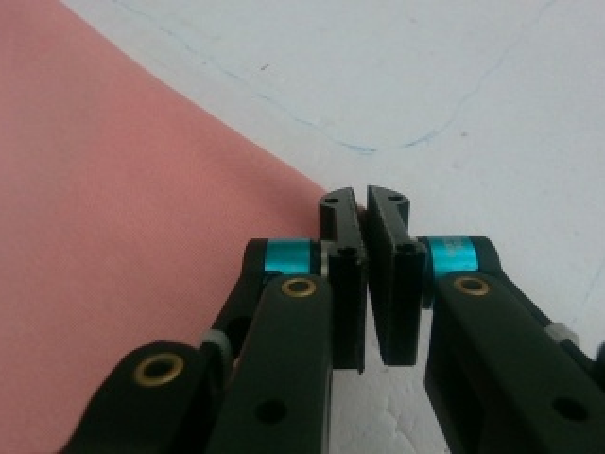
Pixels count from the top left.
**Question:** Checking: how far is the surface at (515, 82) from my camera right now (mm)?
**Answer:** 170 mm

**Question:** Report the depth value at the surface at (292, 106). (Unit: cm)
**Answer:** 16.4 cm

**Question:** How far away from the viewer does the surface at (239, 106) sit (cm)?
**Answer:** 16.4 cm

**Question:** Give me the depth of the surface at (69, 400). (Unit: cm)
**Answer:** 11.2 cm

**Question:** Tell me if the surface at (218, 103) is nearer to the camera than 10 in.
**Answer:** yes

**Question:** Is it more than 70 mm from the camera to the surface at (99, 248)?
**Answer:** yes

